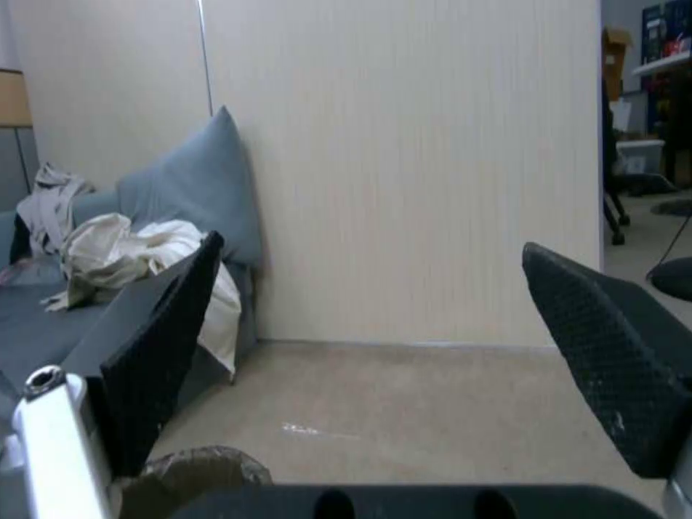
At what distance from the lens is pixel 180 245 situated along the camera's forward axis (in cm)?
116.7

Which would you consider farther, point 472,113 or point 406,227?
point 406,227

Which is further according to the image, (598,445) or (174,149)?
(174,149)

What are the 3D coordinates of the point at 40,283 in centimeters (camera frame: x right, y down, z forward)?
(-132.7, 7.7, 153.2)

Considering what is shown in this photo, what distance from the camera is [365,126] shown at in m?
1.144

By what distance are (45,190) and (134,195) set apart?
645mm

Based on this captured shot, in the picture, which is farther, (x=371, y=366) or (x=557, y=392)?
(x=371, y=366)

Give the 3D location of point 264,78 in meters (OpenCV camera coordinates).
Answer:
(-0.285, -0.478, 1.249)

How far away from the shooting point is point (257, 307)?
56.06 inches

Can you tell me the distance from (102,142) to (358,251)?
1309 mm

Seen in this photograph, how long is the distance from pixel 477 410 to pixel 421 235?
0.434 meters

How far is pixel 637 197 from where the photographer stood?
107.89 inches

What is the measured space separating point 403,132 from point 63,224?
151.4cm

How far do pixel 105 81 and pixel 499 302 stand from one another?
176.9 cm

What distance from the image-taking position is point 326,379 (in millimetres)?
1124

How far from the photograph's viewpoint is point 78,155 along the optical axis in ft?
5.687

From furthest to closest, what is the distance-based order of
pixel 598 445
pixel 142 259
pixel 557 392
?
pixel 142 259 > pixel 557 392 > pixel 598 445

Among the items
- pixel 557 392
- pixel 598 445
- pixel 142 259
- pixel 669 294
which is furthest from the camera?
pixel 669 294

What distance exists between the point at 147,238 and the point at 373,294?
2.550 feet

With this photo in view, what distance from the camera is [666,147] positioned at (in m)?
2.934

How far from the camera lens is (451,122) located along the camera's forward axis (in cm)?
104.9

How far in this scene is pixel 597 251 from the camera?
973 mm

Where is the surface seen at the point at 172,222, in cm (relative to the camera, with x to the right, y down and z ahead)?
(-61.6, -10.0, 126.2)
